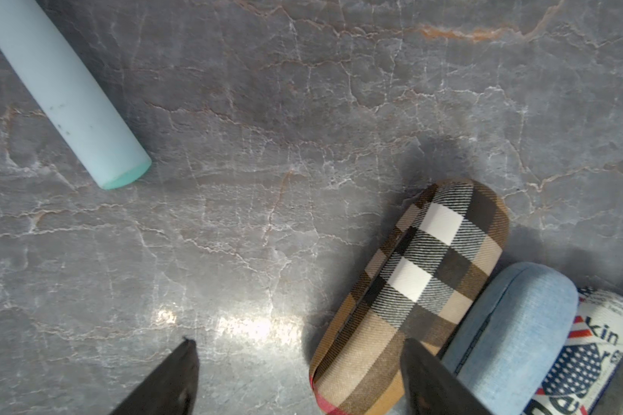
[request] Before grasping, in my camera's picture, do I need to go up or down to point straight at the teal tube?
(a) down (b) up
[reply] b
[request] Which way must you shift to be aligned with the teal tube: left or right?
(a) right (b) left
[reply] b
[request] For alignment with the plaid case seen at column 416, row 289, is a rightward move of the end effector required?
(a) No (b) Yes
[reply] b
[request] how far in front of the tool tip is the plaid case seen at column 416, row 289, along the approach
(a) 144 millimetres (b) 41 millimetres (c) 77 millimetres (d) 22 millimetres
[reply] b
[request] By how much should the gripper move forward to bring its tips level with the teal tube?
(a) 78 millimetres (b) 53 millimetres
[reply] b
